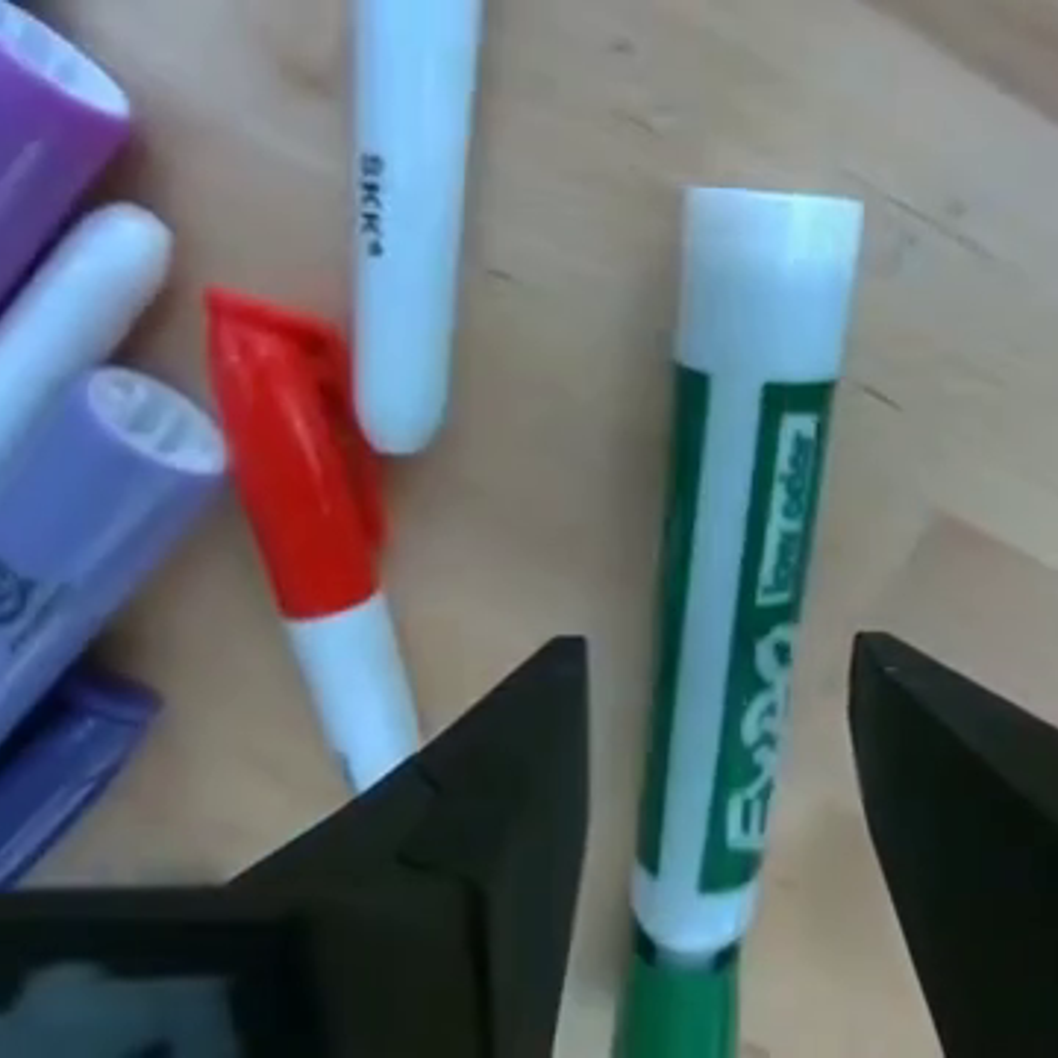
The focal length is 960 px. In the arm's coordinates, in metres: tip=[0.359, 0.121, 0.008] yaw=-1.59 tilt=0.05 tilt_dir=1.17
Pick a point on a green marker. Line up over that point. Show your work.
Green marker: at (724, 589)
Where the gripper would land: (741, 690)
Offset right in the image: about -0.002 m
Offset up in the image: about 0.016 m
Image right, in the arm's axes = (cos(yaw), sin(yaw)) = (cos(-1.59), sin(-1.59)) = (-0.019, -1.000)
Image up, in the arm's axes = (-sin(yaw), cos(yaw)) = (1.000, -0.019)
Move = offset right * image right + offset up * image up = -0.002 * (-0.019, -1.000) + 0.016 * (1.000, -0.019) = (0.016, 0.002) m
Goal = tip + move = (0.359, 0.121) + (0.016, 0.002) = (0.375, 0.123) m
Distance to move = sqrt(0.016^2 + 0.002^2) = 0.016 m
Lined up before the move (within 0.02 m)? 0.016 < 0.02, so yes
